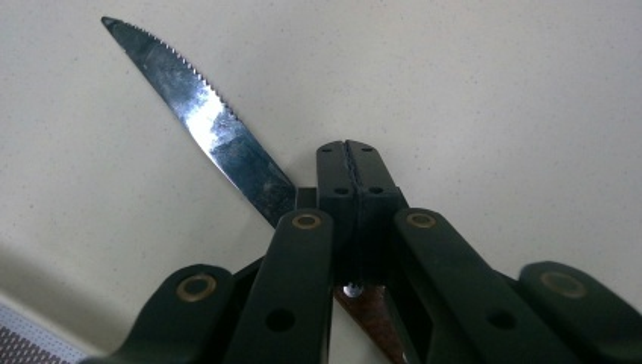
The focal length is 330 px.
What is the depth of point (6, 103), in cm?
10.7
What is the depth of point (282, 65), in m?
0.112
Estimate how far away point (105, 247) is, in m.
0.108
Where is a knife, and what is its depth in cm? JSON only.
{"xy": [205, 125], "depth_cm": 11.0}
